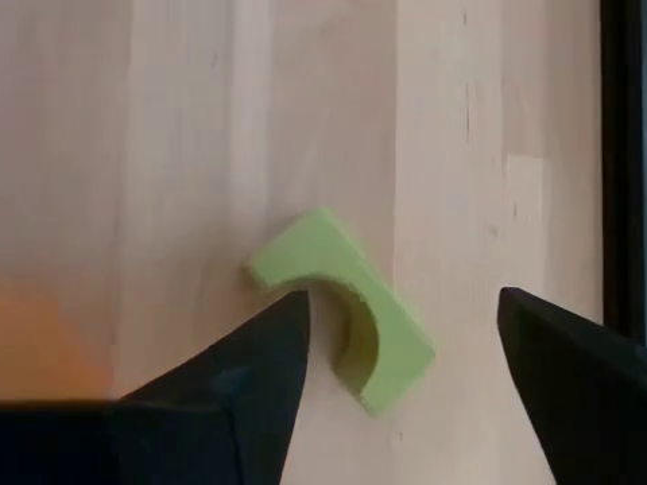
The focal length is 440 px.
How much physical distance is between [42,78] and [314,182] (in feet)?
0.305

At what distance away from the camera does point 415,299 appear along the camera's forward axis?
0.555 ft

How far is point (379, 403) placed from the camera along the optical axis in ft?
0.440

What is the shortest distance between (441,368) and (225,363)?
0.122m

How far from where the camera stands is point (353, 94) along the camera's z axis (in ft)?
0.548

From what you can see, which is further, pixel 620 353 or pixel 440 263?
pixel 440 263

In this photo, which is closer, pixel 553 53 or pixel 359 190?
pixel 359 190

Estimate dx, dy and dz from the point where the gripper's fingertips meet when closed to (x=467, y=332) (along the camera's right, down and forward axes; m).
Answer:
(0.038, 0.018, 0.065)

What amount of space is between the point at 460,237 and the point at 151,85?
0.126m

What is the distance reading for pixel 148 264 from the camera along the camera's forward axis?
15.1 centimetres

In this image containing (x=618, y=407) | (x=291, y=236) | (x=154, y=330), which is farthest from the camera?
(x=154, y=330)

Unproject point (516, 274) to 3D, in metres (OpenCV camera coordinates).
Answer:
(0.082, 0.013, 0.178)

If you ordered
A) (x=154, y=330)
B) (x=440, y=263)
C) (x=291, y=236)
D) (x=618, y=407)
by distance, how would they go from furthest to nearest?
1. (x=440, y=263)
2. (x=154, y=330)
3. (x=291, y=236)
4. (x=618, y=407)

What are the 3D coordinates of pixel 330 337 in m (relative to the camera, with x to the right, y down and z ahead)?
(0.003, 0.035, 0.161)

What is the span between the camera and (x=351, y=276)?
0.133m

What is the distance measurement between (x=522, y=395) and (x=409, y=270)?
8.2 cm

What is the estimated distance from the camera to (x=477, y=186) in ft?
0.578

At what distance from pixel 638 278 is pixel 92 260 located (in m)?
0.211

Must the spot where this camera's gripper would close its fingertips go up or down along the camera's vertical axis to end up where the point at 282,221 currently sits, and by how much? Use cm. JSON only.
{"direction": "up", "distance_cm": 2.6}

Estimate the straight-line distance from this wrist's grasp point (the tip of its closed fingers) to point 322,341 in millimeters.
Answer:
59

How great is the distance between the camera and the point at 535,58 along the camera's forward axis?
0.604 ft

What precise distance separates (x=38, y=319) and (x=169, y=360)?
0.134ft

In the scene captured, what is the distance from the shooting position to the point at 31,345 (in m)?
0.143

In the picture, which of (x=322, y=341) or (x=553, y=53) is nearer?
(x=322, y=341)

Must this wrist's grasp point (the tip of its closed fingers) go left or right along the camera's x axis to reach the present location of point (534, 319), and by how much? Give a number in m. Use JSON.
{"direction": "right", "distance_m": 0.022}

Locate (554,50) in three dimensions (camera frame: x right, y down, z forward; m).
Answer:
(0.104, -0.086, 0.186)

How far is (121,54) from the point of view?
0.497 ft
